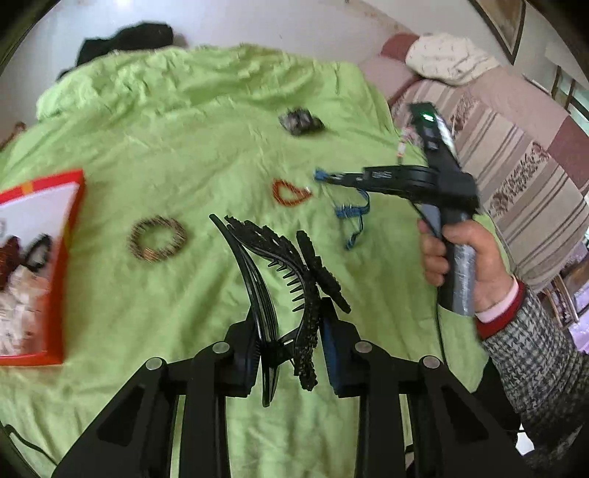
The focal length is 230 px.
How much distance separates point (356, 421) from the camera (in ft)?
0.445

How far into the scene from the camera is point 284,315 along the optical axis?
187 mm

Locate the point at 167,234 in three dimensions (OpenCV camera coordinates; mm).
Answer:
(-133, -13, 214)

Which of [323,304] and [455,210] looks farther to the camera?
[455,210]

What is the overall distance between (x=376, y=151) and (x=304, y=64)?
35.4 centimetres

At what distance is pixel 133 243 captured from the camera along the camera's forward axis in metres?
0.189

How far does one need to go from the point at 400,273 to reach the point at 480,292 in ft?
0.361

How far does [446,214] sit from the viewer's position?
0.587 ft

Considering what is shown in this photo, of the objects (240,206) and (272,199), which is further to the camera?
(272,199)

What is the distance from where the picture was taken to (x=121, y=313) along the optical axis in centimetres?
14.4

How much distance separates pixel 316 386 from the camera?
0.152 metres

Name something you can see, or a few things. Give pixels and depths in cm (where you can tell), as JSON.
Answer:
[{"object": "orange beaded bracelet", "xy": [289, 193]}, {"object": "red-rimmed box", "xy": [63, 257]}, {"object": "bronze coiled bracelet", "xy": [157, 239]}, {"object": "striped sofa", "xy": [515, 147]}, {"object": "black toothed hair clip", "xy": [280, 279]}, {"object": "green cloth", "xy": [184, 129], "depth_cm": 37.0}]

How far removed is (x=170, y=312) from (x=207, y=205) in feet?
0.470

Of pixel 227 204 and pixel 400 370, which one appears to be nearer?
pixel 400 370

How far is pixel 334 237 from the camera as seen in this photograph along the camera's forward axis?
0.899ft

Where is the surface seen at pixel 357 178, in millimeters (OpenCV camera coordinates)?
(81, -86, 271)

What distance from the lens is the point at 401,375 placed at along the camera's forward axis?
0.063m

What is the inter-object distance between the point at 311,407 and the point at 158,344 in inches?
4.96
